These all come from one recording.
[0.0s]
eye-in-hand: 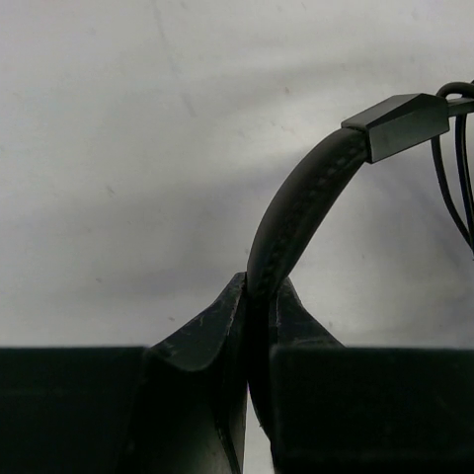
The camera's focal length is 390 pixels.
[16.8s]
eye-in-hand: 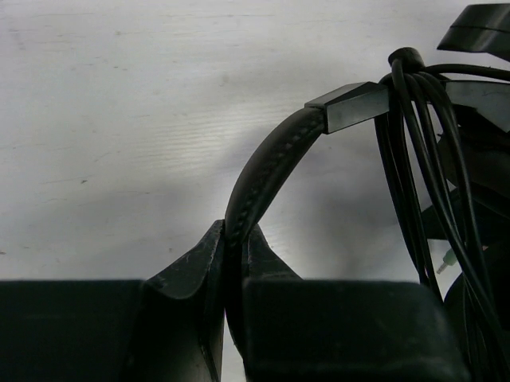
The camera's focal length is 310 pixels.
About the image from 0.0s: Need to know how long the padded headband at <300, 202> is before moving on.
56 mm
